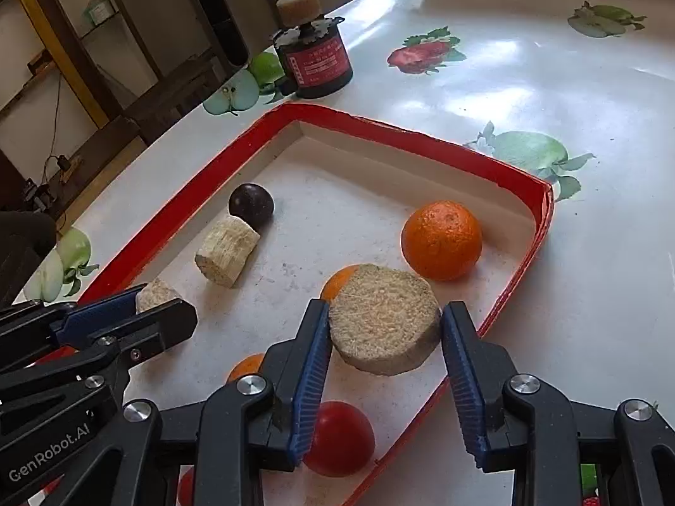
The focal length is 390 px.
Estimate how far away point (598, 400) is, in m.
0.128
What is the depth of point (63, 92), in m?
1.377
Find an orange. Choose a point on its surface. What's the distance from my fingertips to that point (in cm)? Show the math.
Where the fingertips would meet: at (387, 318), depth ≈ 12.9 cm
Orange: at (442, 240), depth ≈ 16.3 cm
Forward = object depth - fingertip depth = 16.3 - 12.9 = 3.4 cm
Right of the fingertips ≈ 2.3 cm
Down from the fingertips ≈ -2.4 cm
Distance = sqrt(forward^2 + right^2 + down^2) = sqrt(3.4^2 + 2.3^2 + (-2.4)^2) = 4.8 cm
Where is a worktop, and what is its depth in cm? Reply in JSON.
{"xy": [658, 282], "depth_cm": 15.1}
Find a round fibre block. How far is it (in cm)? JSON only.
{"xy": [383, 320], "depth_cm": 11.5}
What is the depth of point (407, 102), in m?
0.290
